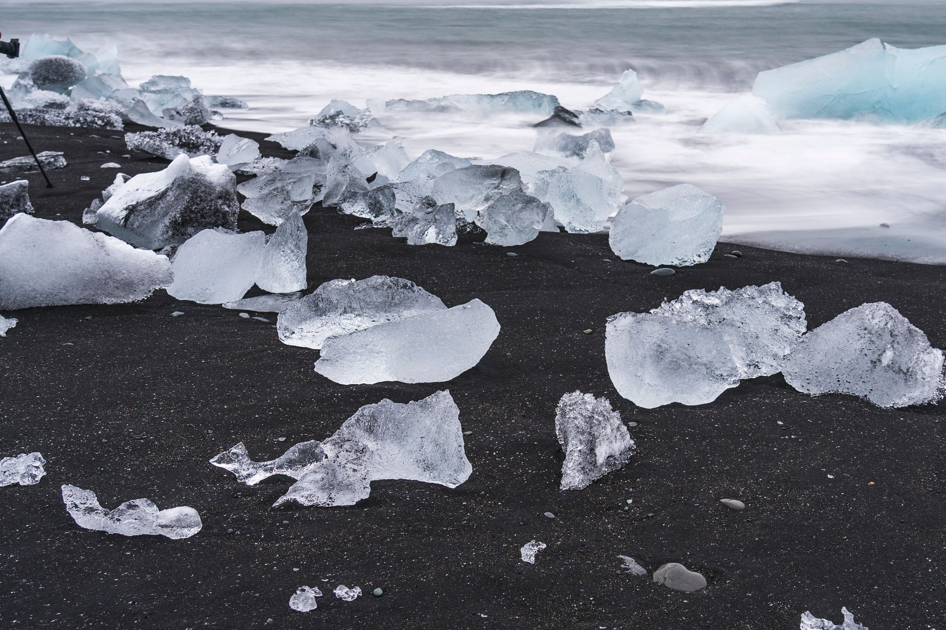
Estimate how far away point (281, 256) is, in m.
3.34
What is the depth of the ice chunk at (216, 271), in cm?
325.6
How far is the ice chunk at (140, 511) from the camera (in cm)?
183.4
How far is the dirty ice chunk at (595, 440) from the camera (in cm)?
212.3
